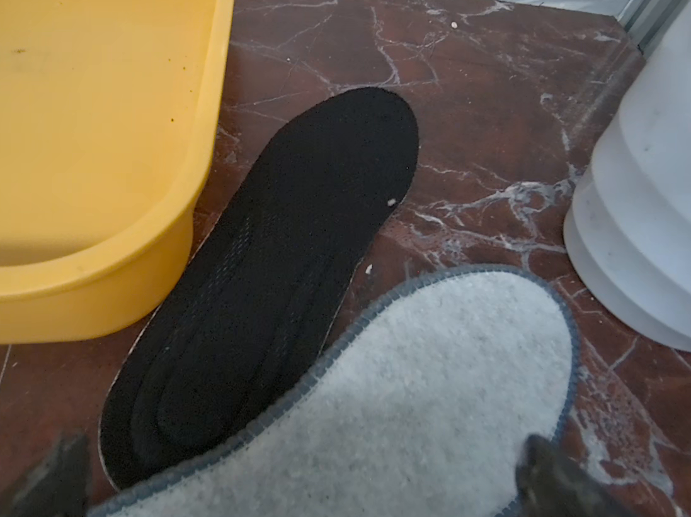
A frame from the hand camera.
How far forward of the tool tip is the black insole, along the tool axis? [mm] 65
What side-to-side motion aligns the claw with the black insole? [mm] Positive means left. +27
